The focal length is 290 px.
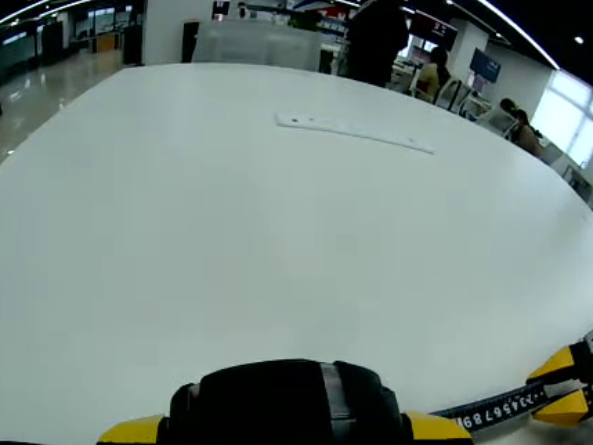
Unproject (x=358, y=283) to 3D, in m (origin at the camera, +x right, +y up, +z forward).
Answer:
(0.048, -0.046, 0.217)

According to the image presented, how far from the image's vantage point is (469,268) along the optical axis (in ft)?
0.865

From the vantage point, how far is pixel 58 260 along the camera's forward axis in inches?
6.94

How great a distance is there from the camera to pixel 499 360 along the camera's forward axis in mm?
181

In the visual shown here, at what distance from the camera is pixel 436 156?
1.659 feet

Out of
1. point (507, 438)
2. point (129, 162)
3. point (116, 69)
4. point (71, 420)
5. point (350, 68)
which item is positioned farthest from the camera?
point (116, 69)

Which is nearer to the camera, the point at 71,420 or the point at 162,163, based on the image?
the point at 71,420

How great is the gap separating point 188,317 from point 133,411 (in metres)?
0.069

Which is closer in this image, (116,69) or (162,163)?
(162,163)

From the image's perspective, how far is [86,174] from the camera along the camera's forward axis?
267 mm

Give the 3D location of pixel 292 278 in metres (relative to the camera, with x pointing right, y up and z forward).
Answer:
(-0.003, -0.040, 0.209)

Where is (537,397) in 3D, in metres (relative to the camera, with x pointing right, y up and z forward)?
(0.182, -0.118, 0.132)

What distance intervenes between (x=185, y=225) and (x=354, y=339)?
158 millimetres

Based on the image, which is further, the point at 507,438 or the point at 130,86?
the point at 130,86

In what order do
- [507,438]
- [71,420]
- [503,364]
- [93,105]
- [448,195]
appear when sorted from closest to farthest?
[71,420] → [507,438] → [503,364] → [448,195] → [93,105]

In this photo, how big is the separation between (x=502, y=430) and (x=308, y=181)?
0.979ft

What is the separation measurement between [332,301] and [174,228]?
13.8 cm

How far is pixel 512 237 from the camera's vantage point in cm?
34.9

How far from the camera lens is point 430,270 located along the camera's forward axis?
24.7 cm

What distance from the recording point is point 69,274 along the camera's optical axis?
0.170 m

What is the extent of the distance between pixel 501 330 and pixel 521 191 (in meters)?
0.529

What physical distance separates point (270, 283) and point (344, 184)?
0.173 metres

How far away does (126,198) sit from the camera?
0.245m
